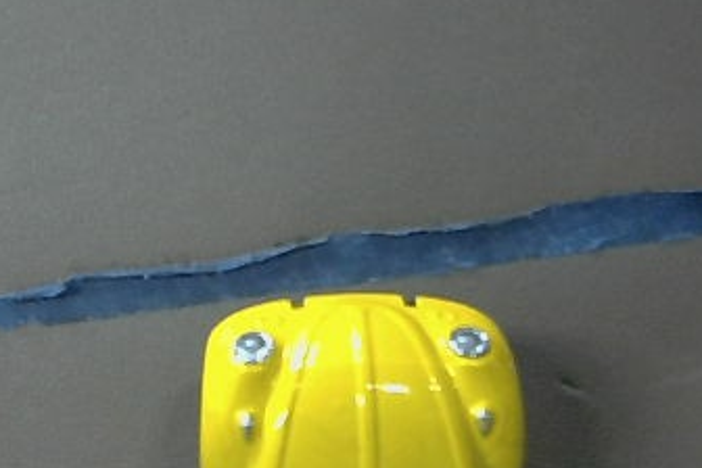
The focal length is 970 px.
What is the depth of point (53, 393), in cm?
17.6
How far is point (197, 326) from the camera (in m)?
0.178
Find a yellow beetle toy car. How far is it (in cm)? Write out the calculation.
Location: (366, 431)
Edge pixels: (201, 450), (523, 450)
Size in pixels = 523 - 201 = 322 px
True size ~ 4.7 cm
Distance = focal length * true size / size in pixels = 970 * 4.7 / 322 = 14.2 cm
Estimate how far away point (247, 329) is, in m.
0.149
